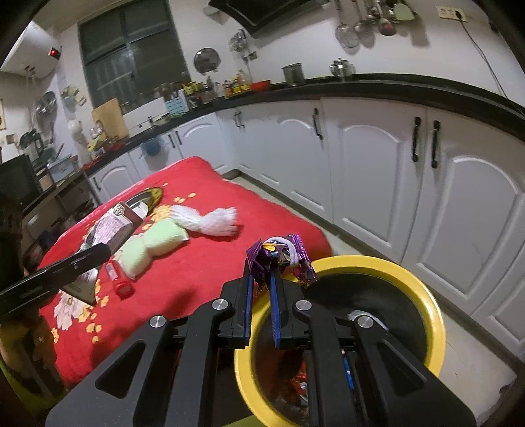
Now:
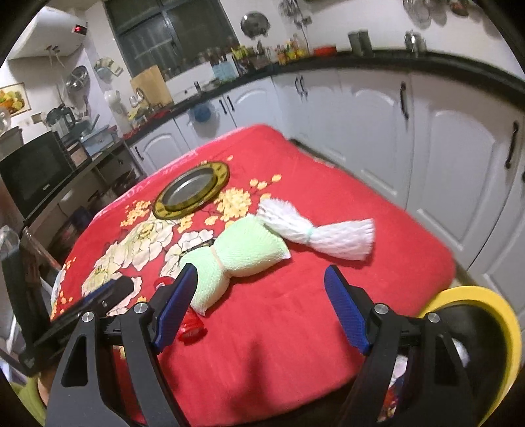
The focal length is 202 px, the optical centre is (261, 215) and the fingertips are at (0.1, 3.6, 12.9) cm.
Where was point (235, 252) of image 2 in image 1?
[153, 237]
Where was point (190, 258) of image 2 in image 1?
[128, 246]
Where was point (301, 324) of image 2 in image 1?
[189, 277]
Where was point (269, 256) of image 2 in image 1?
[173, 237]
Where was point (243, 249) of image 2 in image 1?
[158, 235]
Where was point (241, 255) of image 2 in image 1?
[156, 238]
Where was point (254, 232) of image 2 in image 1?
[166, 225]
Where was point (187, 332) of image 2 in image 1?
[122, 287]
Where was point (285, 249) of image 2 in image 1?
[185, 234]
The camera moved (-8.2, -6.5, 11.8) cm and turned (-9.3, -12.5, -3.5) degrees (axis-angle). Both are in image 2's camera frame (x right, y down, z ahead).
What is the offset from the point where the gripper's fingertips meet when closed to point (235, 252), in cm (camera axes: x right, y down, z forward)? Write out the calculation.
Same point in image 1: (153, 237)
Lens distortion: large, but it has little effect on this depth
Corrected for the turn = (153, 237) rotated by (9.3, 12.5, 3.5) degrees = (205, 199)
Disparity in y = 199 − 252 = -53 px
Pixels from centre = 199 − 215 = -16 px
Depth = (focal length × move down − pixels from centre × move ahead) / disparity = (202 × (-6.5) − (-16) × 11.8) / (-53) = (-1313 − (-188.8)) / (-53) = -1124.2 / (-53) = 21.2 cm
Right of the camera = (x − centre x) × depth / focal length = (235 − 261) × 21.2 / 202 = -2.7 cm
Down from the camera = (y − centre y) × depth / focal length = (252 − 215) × 21.2 / 202 = 3.9 cm
Offset = (right, down, depth) − fingertips = (-2.7, 3.9, 21.2) − (0.1, 3.6, 12.9) = (-2.8, 0.3, 8.3) cm
Between the fingers? no
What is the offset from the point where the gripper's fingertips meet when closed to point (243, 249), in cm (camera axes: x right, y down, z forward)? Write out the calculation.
Same point in image 1: (158, 235)
Lens distortion: large, but it has little effect on this depth
Corrected for the turn = (158, 235) rotated by (9.3, 12.5, 3.5) degrees = (209, 197)
Disparity in y = 197 − 249 = -52 px
Pixels from centre = 197 − 215 = -18 px
Depth = (focal length × move down − pixels from centre × move ahead) / disparity = (202 × (-6.5) − (-18) × 11.8) / (-52) = (-1313 − (-212.4)) / (-52) = -1100.6 / (-52) = 21.2 cm
Right of the camera = (x − centre x) × depth / focal length = (243 − 261) × 21.2 / 202 = -1.9 cm
Down from the camera = (y − centre y) × depth / focal length = (249 − 215) × 21.2 / 202 = 3.6 cm
Offset = (right, down, depth) − fingertips = (-1.9, 3.6, 21.2) − (0.1, 3.6, 12.9) = (-2.0, 0.0, 8.3) cm
Between the fingers? no
